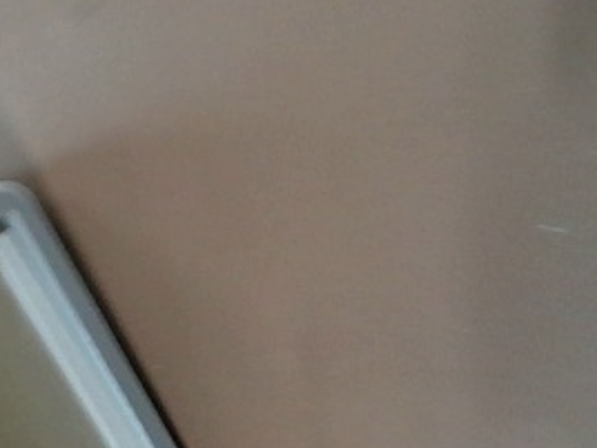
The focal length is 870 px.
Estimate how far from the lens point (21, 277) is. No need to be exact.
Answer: Maybe 36cm.
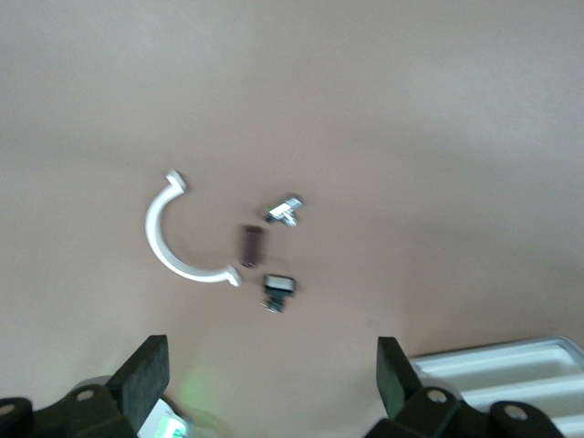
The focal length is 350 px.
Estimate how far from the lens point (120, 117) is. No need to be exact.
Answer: Maybe 49cm.
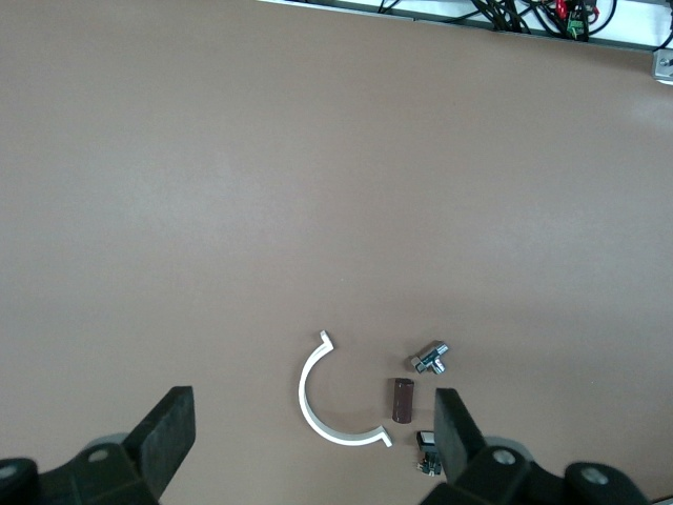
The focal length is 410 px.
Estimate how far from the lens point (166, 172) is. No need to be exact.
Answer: Maybe 62cm.
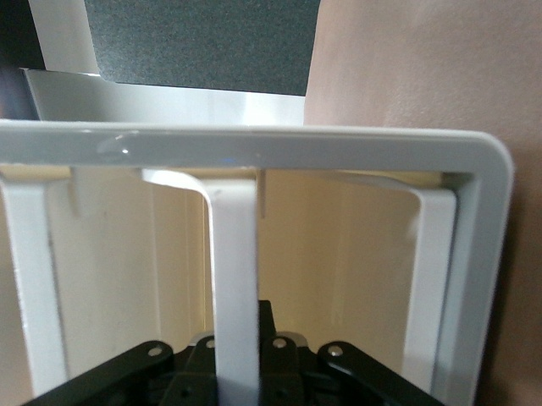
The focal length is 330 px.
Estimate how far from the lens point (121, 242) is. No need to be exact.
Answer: Maybe 16cm.
